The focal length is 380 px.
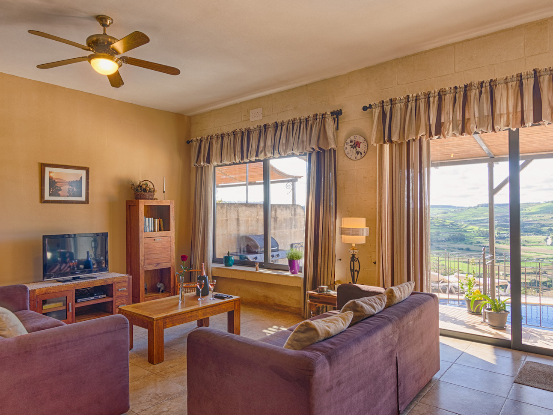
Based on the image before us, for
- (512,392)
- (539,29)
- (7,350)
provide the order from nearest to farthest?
(7,350) → (512,392) → (539,29)

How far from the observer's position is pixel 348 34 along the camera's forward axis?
3588mm

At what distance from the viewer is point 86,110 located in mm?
4950

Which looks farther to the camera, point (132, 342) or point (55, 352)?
point (132, 342)

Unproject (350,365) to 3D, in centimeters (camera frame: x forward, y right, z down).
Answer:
(188, 36, 78)

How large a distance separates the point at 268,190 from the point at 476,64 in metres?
2.88

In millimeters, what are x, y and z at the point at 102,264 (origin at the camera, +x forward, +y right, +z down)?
(4726, -2229, 735)

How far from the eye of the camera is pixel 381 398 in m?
2.17

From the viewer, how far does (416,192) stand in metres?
3.94

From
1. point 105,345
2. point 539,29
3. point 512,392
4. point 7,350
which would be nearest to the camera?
point 7,350

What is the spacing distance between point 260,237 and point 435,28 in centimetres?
336

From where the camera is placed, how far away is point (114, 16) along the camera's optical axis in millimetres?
3096

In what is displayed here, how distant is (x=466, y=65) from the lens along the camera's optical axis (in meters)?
3.73

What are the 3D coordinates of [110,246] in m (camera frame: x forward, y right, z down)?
(5.15, -2.32, 0.54)

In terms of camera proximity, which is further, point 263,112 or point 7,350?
point 263,112

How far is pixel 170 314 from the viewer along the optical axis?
325cm

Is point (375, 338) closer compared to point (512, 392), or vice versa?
point (375, 338)

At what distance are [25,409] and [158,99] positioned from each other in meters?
4.36

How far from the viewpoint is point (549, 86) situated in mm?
3310

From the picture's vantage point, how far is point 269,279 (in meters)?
5.14

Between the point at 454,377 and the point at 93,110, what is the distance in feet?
16.7

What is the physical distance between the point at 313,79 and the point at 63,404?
13.8ft

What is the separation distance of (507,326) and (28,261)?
5.33 meters
